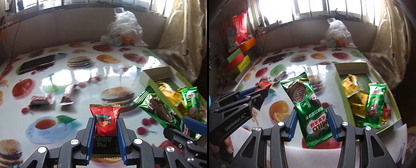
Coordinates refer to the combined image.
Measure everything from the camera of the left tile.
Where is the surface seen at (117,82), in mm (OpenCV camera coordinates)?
(40, -4, 309)

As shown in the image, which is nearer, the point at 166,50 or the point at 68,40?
the point at 68,40

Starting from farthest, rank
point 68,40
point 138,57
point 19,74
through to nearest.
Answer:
point 68,40 → point 138,57 → point 19,74

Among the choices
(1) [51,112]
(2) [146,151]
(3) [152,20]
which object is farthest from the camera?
(3) [152,20]

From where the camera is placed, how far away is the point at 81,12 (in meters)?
0.482

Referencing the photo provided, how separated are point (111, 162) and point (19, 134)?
0.206 meters

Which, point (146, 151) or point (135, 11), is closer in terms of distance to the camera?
point (146, 151)

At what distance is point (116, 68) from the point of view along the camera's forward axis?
0.365 metres

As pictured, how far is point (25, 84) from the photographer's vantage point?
0.286 meters

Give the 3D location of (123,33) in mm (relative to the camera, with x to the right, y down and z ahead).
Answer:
(98, -249, 485)

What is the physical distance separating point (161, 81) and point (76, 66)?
293 mm

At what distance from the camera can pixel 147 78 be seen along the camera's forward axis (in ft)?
0.917

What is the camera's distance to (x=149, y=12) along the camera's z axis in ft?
1.876

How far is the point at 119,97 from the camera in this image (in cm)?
26.4

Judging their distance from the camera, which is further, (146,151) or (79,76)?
(79,76)

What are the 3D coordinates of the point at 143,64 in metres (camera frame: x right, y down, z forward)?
(0.156, -0.081, 0.403)

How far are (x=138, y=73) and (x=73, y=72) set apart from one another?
214mm

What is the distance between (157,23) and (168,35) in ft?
0.388

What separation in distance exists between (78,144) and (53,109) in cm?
18.7

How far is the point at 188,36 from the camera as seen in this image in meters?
0.483

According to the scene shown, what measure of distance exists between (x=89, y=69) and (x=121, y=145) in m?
0.298

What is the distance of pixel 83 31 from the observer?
1.802 ft

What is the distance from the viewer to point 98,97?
262 mm
